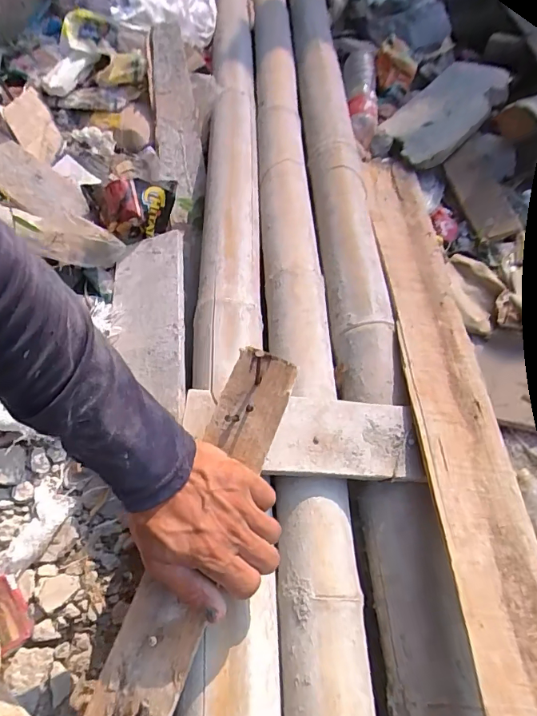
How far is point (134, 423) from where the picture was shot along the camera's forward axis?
0.33 meters

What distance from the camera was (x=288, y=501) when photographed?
44.7cm

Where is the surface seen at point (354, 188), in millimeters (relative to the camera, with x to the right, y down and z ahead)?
(129, -254, 682)

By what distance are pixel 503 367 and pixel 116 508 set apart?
0.57m

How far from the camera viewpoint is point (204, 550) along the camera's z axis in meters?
0.34

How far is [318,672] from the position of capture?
14.66 inches

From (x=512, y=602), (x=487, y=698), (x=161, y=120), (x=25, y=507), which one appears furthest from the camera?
(x=161, y=120)

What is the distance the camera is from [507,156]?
0.90 m

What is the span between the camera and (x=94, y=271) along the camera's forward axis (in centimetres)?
65.9

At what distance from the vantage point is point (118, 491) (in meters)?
0.34

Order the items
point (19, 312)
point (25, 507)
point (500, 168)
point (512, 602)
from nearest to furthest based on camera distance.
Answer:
1. point (19, 312)
2. point (512, 602)
3. point (25, 507)
4. point (500, 168)

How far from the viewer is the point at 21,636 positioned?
454 millimetres

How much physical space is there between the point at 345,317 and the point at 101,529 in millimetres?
381

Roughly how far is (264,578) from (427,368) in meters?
0.28

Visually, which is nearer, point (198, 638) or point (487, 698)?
point (487, 698)

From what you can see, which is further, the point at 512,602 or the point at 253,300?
the point at 253,300

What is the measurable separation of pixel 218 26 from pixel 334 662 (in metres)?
1.03

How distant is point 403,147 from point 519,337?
447 mm

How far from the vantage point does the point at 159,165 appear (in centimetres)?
75.6

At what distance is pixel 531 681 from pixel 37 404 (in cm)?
38.4

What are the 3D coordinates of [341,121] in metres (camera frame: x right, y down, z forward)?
(0.122, -0.396, 0.761)

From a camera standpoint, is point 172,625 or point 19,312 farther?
point 172,625

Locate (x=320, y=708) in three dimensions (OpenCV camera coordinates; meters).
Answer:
(0.041, 0.279, 0.361)
